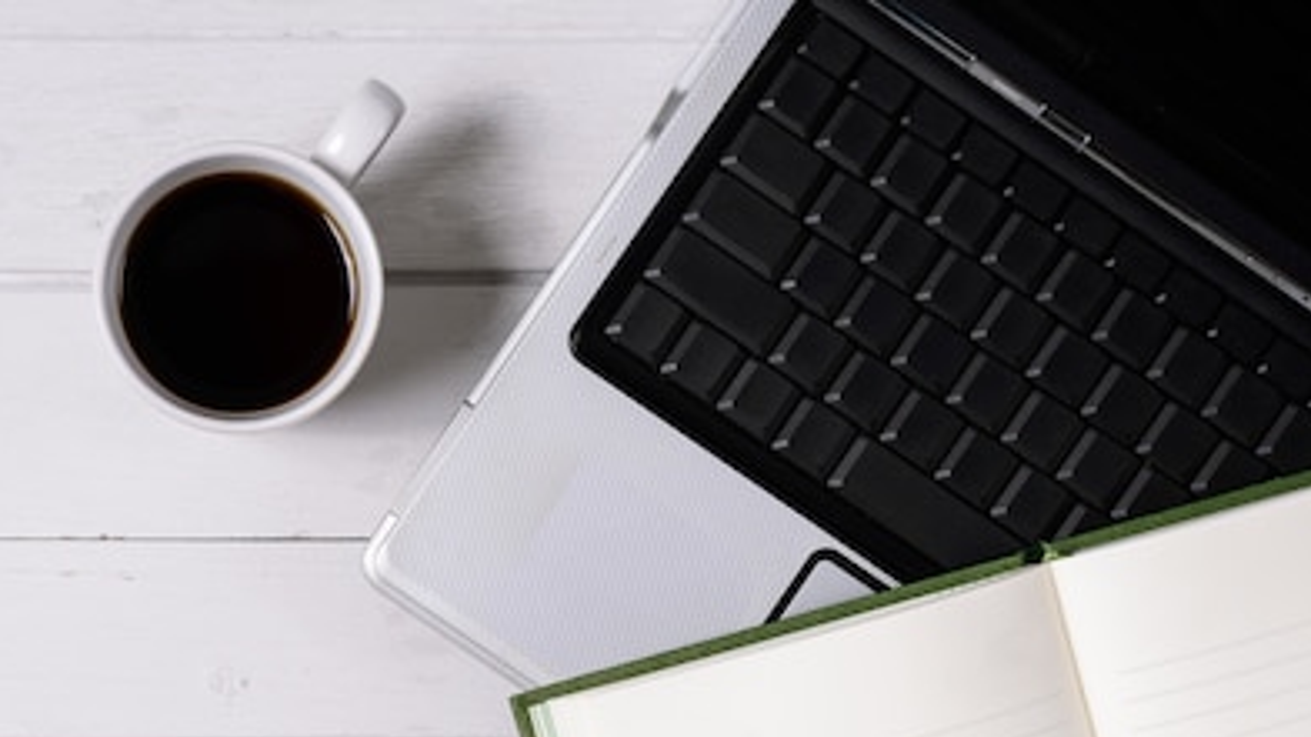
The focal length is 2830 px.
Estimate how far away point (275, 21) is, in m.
0.83
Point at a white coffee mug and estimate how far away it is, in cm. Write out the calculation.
Pixel: (251, 275)
Edge pixels: (155, 401), (391, 91)
Size in pixels = sqrt((391 - 155)^2 + (401 - 91)^2) = 390 px
Physical size ≈ 11.0 cm
Distance from the camera = focal length * physical size / size in pixels = 2830 * 11.0 / 390 = 79.8 cm
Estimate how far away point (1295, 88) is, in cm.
75.6
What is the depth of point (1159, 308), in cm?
78.7
